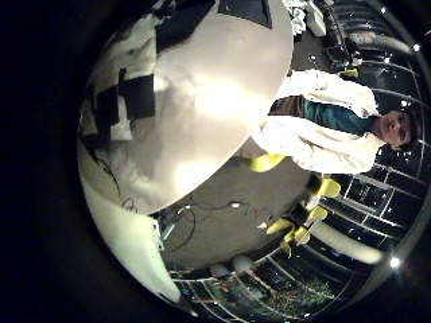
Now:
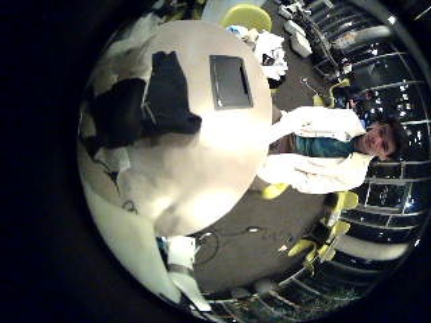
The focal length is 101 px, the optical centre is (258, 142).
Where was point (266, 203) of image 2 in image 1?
[252, 177]
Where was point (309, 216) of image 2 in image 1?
[290, 195]
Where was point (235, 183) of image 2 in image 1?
[222, 128]
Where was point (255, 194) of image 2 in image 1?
[244, 164]
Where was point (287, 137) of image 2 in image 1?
[294, 100]
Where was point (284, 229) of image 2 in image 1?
[266, 206]
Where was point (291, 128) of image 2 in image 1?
[302, 88]
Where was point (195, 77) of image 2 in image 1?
out of view
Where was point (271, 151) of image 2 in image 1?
[273, 111]
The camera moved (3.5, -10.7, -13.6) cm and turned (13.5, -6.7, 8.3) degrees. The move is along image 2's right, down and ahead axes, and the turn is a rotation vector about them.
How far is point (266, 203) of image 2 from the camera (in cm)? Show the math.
In image 1: (252, 177)
Lens distortion: too large to triangulate
Depth ≈ 120.9 cm
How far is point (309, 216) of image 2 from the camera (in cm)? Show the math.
In image 1: (290, 195)
Lens distortion: too large to triangulate
Depth ≈ 169.5 cm
